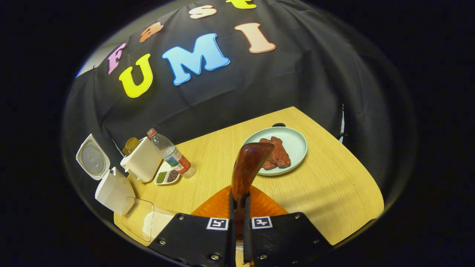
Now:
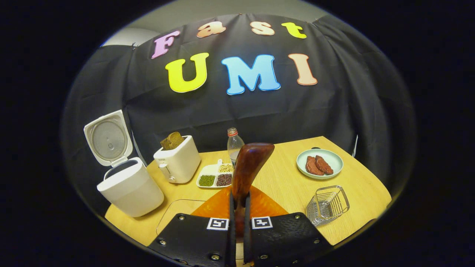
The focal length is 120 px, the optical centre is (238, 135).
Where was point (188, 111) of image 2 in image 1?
[148, 111]
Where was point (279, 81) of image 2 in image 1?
[227, 55]
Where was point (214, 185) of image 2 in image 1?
[165, 181]
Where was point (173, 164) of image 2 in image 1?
[133, 168]
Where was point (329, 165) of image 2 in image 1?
[286, 152]
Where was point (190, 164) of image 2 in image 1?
[149, 164]
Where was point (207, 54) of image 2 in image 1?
[148, 54]
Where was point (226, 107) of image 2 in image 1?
[178, 98]
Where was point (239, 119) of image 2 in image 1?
[194, 106]
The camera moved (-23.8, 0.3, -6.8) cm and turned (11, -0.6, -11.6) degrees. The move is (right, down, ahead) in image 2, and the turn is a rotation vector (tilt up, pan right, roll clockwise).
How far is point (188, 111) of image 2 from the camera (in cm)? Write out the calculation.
Match in image 1: (148, 111)
Lens distortion: too large to triangulate
Depth ≈ 74.4 cm
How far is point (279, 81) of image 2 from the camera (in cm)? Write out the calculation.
Match in image 1: (227, 55)
Lens distortion: too large to triangulate
Depth ≈ 66.2 cm
